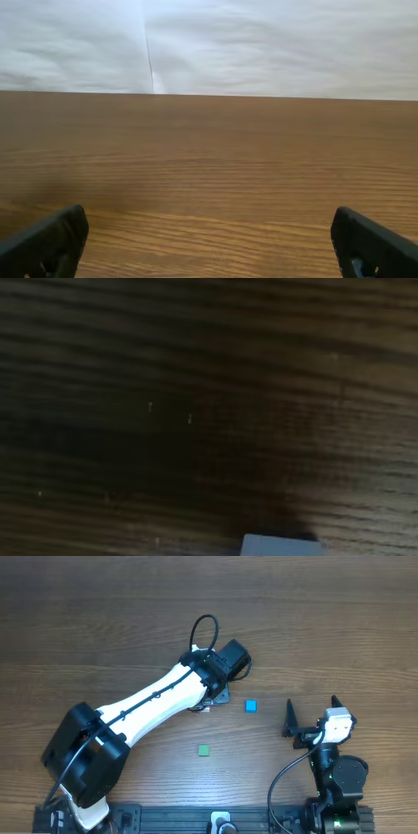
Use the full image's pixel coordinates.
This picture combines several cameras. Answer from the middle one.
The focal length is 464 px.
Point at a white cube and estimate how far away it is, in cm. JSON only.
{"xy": [283, 549], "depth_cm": 14.8}
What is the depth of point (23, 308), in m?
0.141
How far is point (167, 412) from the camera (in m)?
0.148
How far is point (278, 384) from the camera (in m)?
0.145
